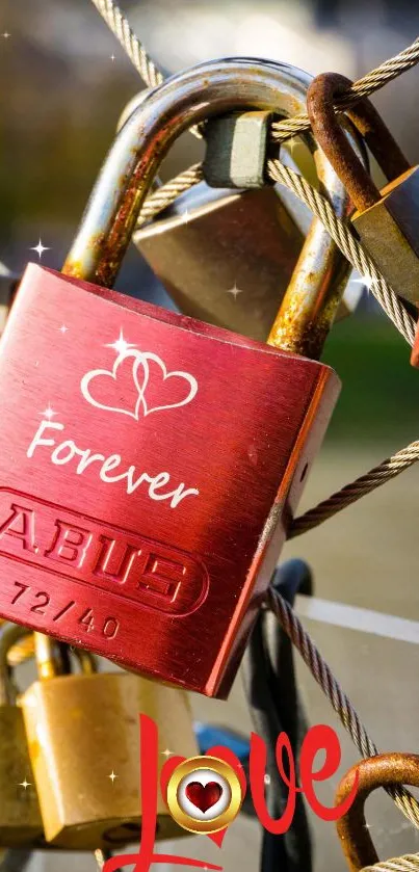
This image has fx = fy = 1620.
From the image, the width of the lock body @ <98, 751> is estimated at 0.030 m.
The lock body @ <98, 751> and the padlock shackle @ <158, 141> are 0.100 m apart.
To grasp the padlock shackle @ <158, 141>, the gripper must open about 0.036 m.
